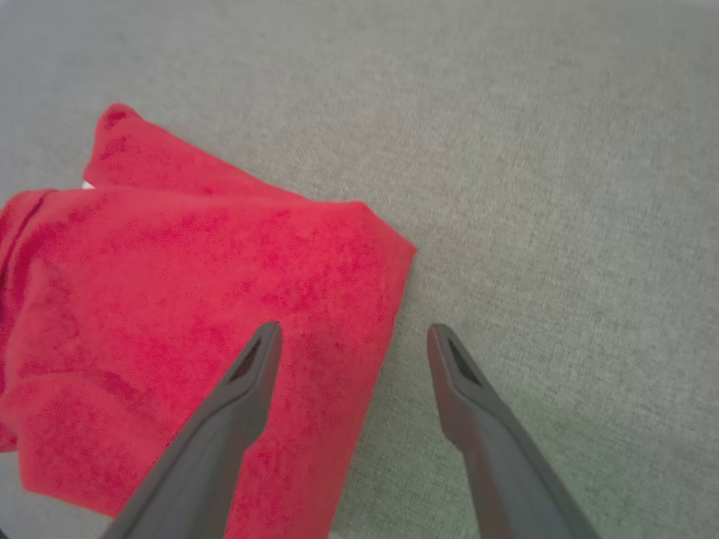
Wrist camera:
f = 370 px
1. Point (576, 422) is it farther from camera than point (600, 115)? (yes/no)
no
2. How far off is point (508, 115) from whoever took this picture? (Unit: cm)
20.1 cm
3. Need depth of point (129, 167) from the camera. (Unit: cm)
20.0 cm
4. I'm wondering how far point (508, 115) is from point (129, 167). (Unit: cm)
20.4 cm
